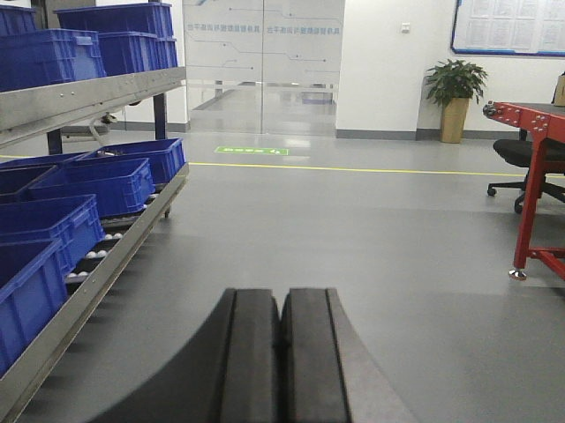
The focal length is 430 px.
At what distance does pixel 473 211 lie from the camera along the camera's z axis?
289.2 centimetres

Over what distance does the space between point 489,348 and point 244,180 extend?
2.249 meters

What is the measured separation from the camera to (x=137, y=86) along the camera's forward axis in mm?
1631

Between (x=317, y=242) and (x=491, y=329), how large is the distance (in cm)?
94.6

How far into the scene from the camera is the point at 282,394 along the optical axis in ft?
0.281

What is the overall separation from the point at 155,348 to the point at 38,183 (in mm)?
889

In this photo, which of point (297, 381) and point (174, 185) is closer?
point (297, 381)

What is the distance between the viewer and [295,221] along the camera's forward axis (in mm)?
2632

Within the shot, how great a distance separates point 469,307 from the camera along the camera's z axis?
1791mm

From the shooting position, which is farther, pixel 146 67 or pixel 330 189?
pixel 330 189

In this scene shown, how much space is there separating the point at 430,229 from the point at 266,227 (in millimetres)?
969

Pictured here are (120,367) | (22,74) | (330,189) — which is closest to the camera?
(22,74)

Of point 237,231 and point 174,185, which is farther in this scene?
point 237,231

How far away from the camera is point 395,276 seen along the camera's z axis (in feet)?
6.662

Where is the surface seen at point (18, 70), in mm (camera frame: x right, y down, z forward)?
(-699, -333, 1184)

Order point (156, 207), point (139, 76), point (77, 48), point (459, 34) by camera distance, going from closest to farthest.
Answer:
1. point (77, 48)
2. point (139, 76)
3. point (156, 207)
4. point (459, 34)

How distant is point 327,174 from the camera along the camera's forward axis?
365.3cm

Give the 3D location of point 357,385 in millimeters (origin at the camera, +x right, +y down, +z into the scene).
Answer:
(15, 36, 81)

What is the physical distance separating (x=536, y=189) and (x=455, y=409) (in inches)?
44.02

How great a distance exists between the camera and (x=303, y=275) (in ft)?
6.595

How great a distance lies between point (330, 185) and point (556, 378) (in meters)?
2.127

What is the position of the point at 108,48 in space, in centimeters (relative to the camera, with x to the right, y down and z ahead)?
(-61.2, -53.2, 159.2)

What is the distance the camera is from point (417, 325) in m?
1.668
